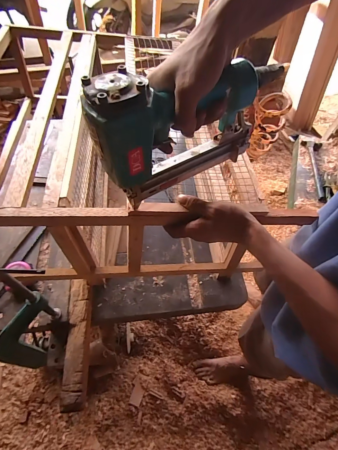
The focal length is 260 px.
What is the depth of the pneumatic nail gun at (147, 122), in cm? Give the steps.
Endpoints: (81, 78), (279, 76)
Physical size ≈ 23.7 cm
Size in the image = sqrt((279 - 81)^2 + (78 - 76)^2) = 198 px
Distance = focal length * physical size / size in the image = 260 * 23.7 / 198 = 31.1 cm
